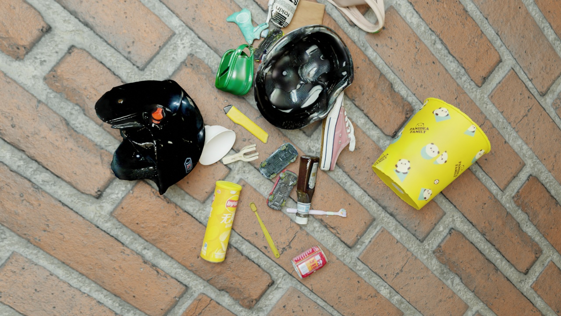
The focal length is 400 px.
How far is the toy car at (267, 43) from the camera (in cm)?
106.9
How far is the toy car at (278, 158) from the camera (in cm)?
113.3
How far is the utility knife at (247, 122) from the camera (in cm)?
110.1
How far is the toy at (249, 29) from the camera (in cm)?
105.0
